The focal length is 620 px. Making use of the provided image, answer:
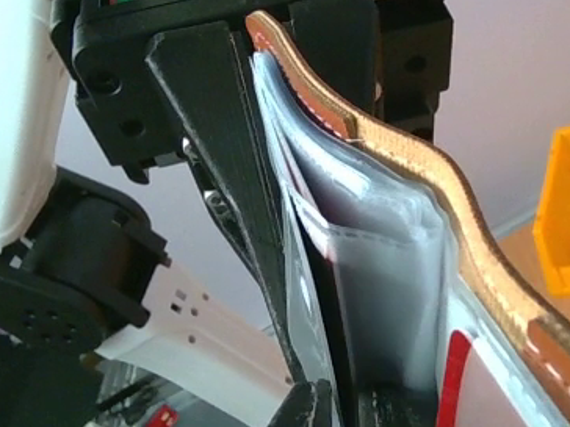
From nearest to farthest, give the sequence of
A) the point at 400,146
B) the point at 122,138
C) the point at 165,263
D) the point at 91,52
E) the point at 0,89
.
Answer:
the point at 400,146
the point at 91,52
the point at 122,138
the point at 0,89
the point at 165,263

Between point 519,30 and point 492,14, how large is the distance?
36mm

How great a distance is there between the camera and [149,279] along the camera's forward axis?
40.7 centimetres

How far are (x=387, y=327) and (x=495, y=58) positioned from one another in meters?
0.63

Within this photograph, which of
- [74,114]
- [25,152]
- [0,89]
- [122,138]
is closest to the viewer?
[122,138]

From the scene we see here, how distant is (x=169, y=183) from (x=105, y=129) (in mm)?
583

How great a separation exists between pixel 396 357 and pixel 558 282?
0.54 meters

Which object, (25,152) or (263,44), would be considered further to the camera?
(25,152)

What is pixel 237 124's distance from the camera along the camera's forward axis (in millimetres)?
133

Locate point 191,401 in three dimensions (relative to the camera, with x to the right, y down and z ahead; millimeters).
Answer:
(-131, 267, 898)

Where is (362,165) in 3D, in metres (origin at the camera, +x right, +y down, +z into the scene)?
(0.011, -0.007, 0.082)

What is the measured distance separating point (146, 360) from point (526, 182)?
0.53m

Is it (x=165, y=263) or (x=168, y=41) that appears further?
(x=165, y=263)

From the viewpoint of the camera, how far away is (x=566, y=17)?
615mm

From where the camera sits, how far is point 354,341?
0.09 m

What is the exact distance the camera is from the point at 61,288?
1.174ft

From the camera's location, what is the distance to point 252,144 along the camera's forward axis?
131 millimetres

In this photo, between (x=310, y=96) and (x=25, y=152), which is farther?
(x=25, y=152)

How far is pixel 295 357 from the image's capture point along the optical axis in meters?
0.12

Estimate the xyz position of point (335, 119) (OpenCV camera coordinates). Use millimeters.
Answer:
(8, -14, 91)

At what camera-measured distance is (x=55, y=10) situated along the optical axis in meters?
0.16

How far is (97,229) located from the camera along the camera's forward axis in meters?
0.39

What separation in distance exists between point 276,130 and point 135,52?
0.06 metres
